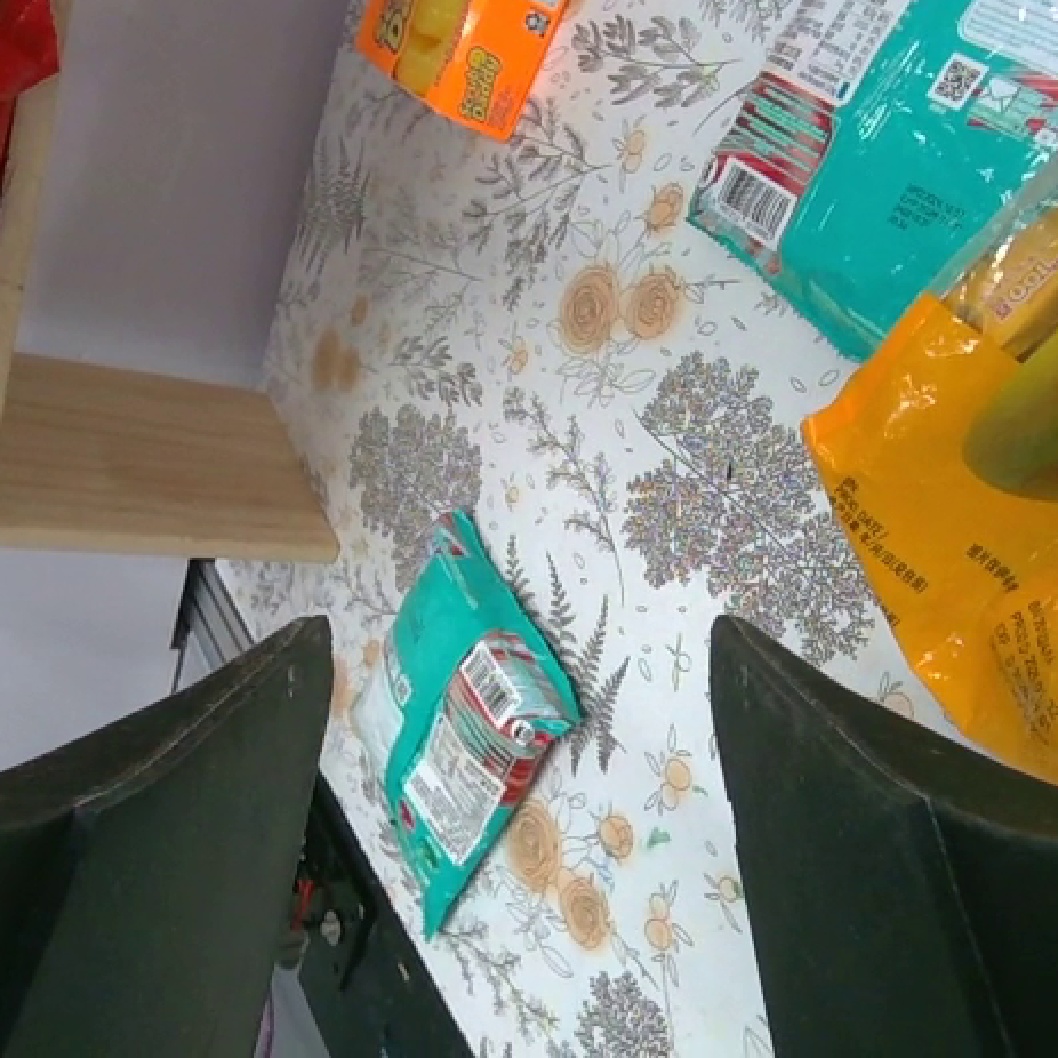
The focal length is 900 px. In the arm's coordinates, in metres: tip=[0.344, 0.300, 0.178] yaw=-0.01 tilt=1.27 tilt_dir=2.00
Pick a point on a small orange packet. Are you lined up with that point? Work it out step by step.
Small orange packet: at (462, 30)
Where the gripper would land if lowered vertically: (902, 648)
Error right in the picture: about -0.196 m
Error up in the picture: about 0.291 m
Picture right, in the arm's axes = (cos(yaw), sin(yaw)) = (cos(-0.01), sin(-0.01)) = (1.000, -0.010)
Picture up, in the arm's axes = (-sin(yaw), cos(yaw)) = (0.010, 1.000)
Move = error right * picture right + error up * picture up = -0.196 * (1.000, -0.010) + 0.291 * (0.010, 1.000) = (-0.193, 0.293) m
Goal = tip + move = (0.344, 0.300) + (-0.193, 0.293) = (0.151, 0.593) m
Length of the move = sqrt((-0.193)^2 + 0.293^2) = 0.351 m
Lined up (within 0.02 m)? 0.351 >= 0.02, so no
